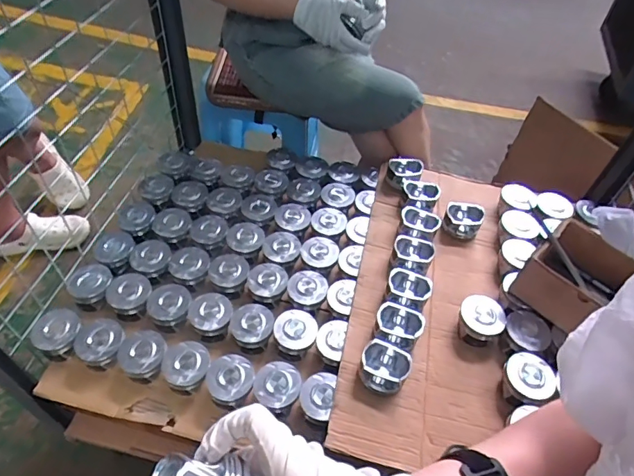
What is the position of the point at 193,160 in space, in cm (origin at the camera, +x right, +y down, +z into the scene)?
(-27.2, -17.0, 101.8)

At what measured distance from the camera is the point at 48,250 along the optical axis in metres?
1.284

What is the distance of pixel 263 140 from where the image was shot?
4.668 feet

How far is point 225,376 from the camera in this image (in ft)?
2.368

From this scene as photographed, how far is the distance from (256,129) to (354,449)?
39.59 inches

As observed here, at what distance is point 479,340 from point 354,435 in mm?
268

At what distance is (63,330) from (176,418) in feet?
0.768

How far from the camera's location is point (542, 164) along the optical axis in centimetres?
124.1

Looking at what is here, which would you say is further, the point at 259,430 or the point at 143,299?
the point at 143,299

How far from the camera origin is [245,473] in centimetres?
30.1

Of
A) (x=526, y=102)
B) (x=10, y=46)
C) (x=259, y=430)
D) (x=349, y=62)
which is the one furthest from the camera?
(x=526, y=102)

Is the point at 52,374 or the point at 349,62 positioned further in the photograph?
the point at 349,62

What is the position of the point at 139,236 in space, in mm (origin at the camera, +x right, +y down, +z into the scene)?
(-348, -2, 909)

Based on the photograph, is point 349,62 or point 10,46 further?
point 10,46

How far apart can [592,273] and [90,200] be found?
4.366ft

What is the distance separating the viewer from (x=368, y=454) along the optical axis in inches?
25.72

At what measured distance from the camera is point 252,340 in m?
0.780

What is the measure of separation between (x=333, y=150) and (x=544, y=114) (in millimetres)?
776

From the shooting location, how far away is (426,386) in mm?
731

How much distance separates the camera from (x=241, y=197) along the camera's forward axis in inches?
38.69

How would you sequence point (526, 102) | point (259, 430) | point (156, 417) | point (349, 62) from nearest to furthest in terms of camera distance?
point (259, 430), point (156, 417), point (349, 62), point (526, 102)

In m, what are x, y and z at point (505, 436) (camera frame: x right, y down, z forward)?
(0.151, 0.159, 0.366)

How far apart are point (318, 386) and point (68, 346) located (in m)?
0.415
